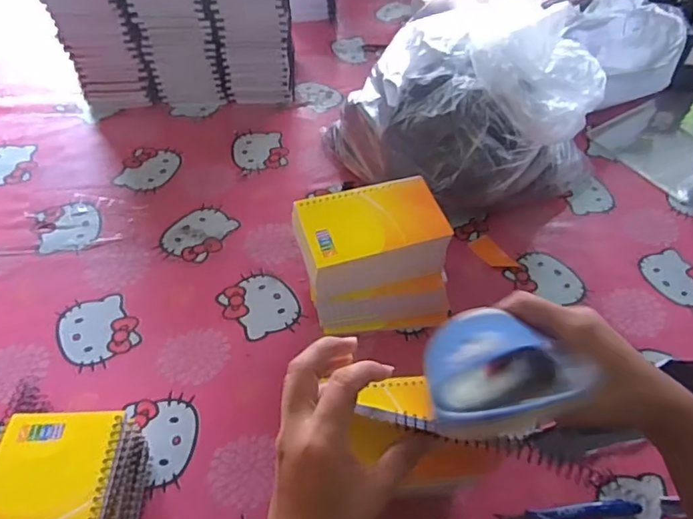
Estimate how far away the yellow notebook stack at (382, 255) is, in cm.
53.8
